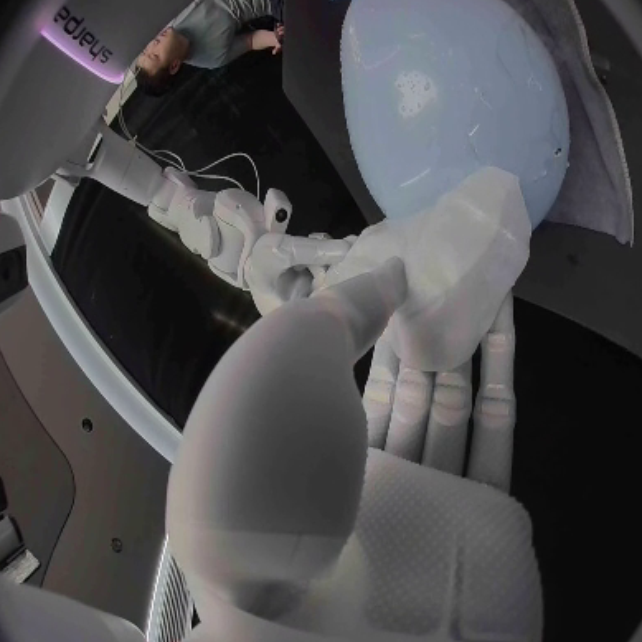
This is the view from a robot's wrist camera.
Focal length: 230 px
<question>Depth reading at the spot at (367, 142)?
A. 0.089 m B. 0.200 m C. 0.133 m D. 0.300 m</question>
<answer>C</answer>
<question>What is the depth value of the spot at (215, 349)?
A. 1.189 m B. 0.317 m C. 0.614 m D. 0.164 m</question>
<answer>A</answer>
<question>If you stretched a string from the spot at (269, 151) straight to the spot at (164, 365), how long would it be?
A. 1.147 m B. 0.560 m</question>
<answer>A</answer>
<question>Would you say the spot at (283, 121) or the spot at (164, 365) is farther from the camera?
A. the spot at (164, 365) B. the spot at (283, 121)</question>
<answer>A</answer>
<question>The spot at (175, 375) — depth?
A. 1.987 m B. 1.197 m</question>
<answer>B</answer>
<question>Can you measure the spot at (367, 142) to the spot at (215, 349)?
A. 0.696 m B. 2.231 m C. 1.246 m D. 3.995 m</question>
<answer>C</answer>
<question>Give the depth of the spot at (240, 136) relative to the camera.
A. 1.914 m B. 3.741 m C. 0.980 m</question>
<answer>C</answer>
